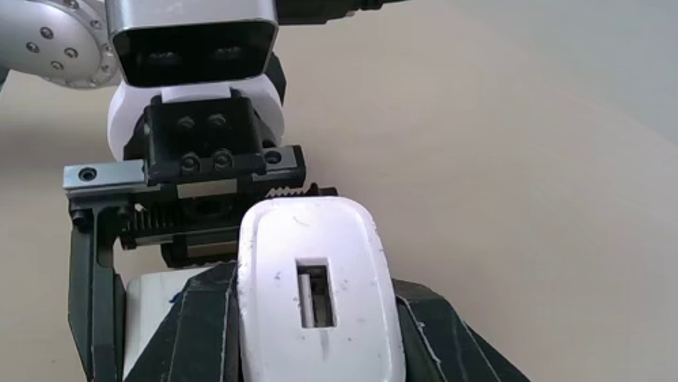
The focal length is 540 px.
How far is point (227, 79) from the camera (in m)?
0.160
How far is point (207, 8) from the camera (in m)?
0.123
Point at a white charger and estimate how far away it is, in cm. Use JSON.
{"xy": [321, 335], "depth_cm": 7.3}
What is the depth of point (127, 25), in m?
0.120
